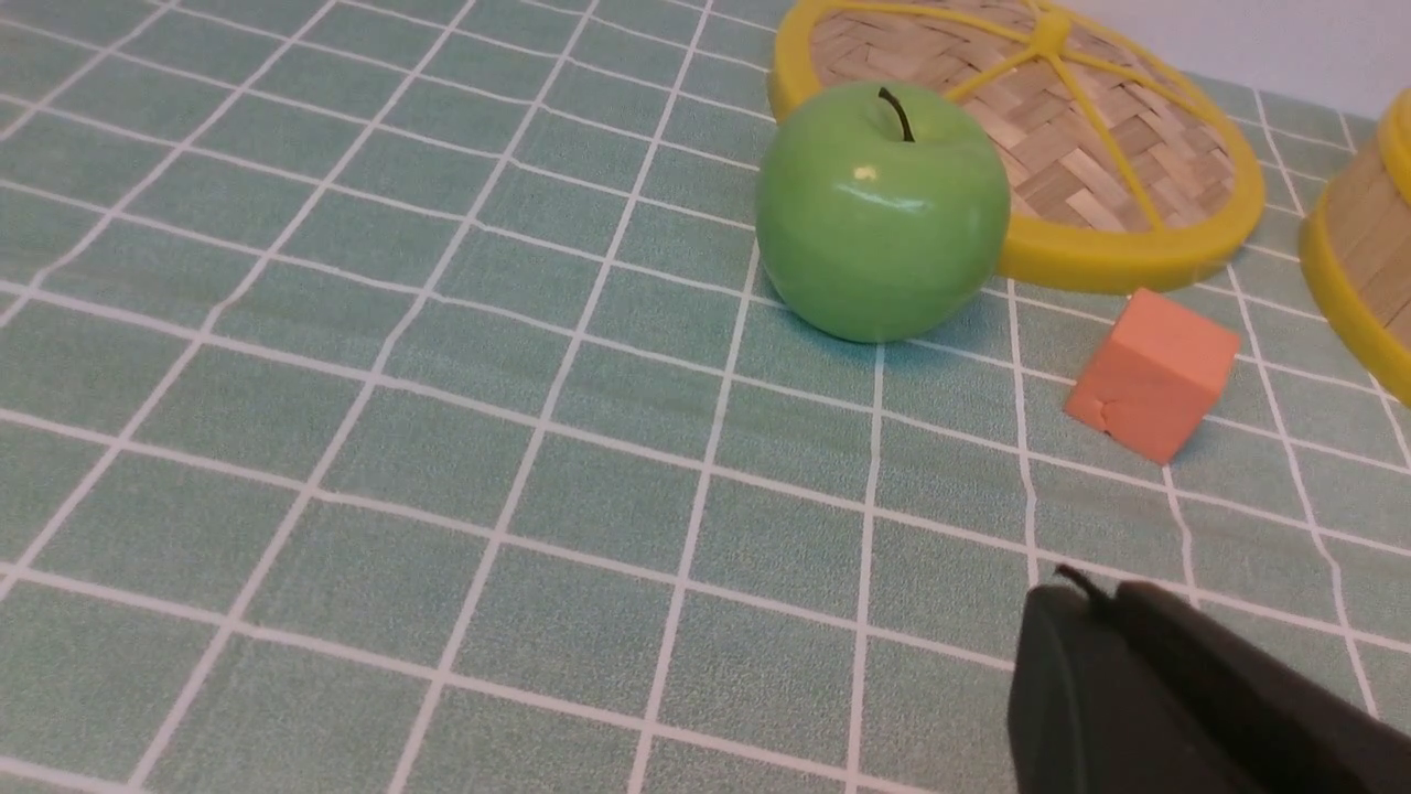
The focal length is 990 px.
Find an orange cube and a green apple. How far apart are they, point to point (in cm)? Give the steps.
Orange cube: at (1152, 375), depth ≈ 30.5 cm
Green apple: at (882, 215), depth ≈ 28.5 cm
Gap in the image plane ≈ 9.7 cm
Depth gap = 30.5 − 28.5 = 2.0 cm
Total distance = √(gap in the image plane² + depth gap²) = √(9.7² + 2.0²) = 9.9 cm
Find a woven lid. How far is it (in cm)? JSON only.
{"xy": [1102, 143], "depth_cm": 40.3}
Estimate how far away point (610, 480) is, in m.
0.272
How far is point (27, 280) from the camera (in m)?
0.279
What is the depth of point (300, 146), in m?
0.345
